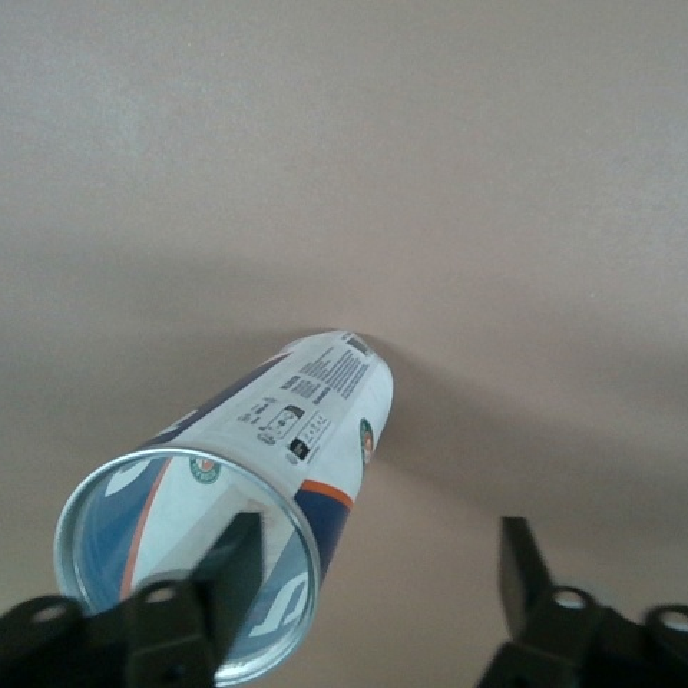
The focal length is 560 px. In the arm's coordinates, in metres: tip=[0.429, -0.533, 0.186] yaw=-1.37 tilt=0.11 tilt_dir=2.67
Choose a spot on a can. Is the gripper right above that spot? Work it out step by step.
Can: at (283, 443)
Where the gripper would land: (421, 395)
Error right in the image ≈ -0.031 m
Error up in the image ≈ 0.032 m, after correcting for the viewing angle (in raw pixels, the point is below the landing spot)
Image right, in the arm's axes = (cos(yaw), sin(yaw)) = (cos(-1.37), sin(-1.37)) = (0.199, -0.980)
Image up, in the arm's axes = (-sin(yaw), cos(yaw)) = (0.980, 0.199)
Move = error right × image right + error up × image up = -0.031 × (0.199, -0.980) + 0.032 × (0.980, 0.199) = (0.025, 0.037) m
Goal = tip + move = (0.429, -0.533) + (0.025, 0.037) = (0.454, -0.496) m
Length of the move = √(0.025² + 0.037²) = 0.045 m
Lined up (within 0.02 m)? 0.045 ≥ 0.02, so no
